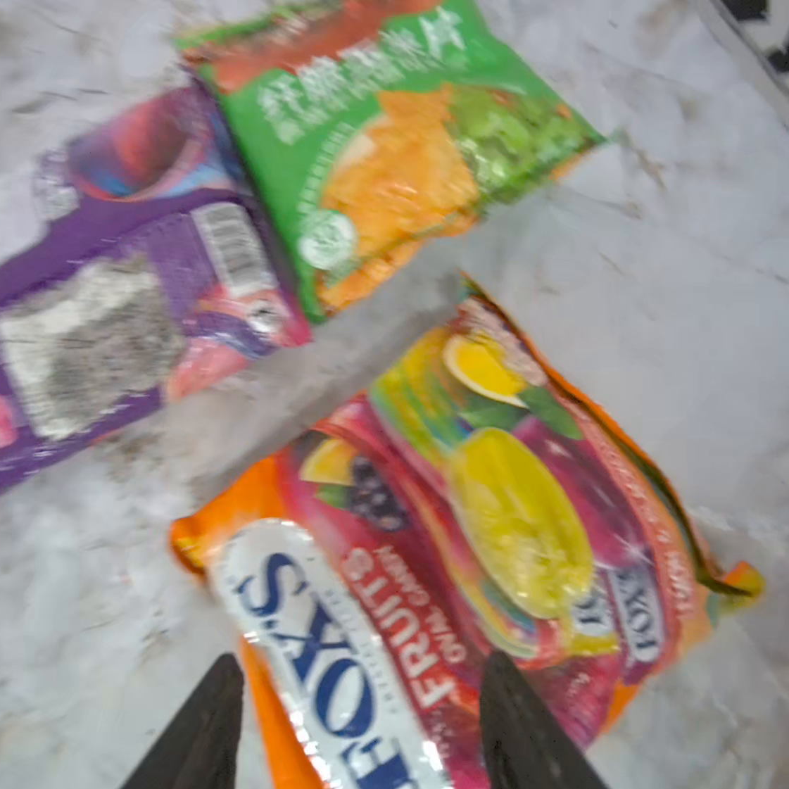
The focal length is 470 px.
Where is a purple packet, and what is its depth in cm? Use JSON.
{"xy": [93, 289], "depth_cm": 17.0}
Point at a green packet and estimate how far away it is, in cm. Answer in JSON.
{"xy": [398, 124], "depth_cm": 17.7}
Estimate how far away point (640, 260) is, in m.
0.19
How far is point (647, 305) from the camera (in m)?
0.18
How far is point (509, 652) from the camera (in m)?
0.13
